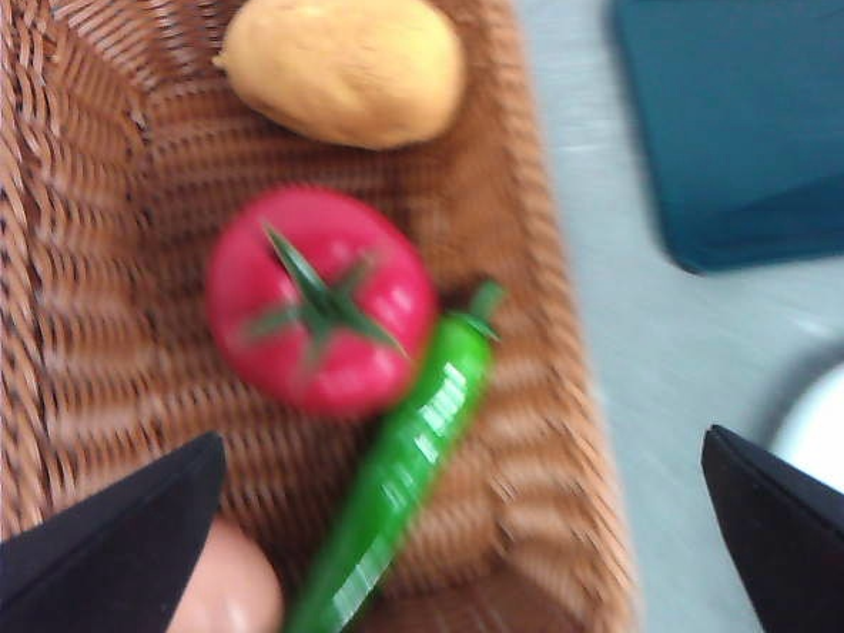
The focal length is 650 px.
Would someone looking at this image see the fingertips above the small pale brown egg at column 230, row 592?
yes
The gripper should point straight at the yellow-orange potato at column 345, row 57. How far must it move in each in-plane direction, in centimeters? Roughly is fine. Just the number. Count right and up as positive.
-5, +7
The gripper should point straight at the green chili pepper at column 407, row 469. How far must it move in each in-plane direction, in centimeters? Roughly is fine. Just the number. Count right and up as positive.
-2, -8
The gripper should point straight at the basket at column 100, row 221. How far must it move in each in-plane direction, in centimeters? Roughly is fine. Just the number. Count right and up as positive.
-14, +1
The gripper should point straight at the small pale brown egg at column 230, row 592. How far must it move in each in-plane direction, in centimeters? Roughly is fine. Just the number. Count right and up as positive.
-8, -10
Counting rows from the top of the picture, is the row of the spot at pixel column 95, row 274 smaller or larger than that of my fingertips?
smaller
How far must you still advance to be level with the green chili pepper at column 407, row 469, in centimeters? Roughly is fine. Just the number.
10
